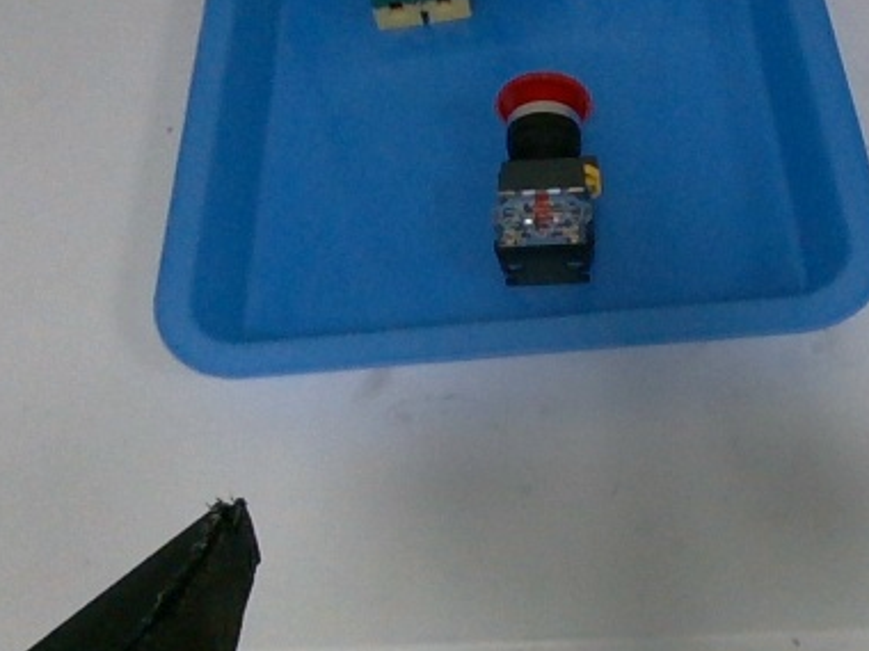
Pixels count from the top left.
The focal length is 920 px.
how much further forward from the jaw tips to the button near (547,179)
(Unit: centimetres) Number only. 24.1
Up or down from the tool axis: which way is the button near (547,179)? down
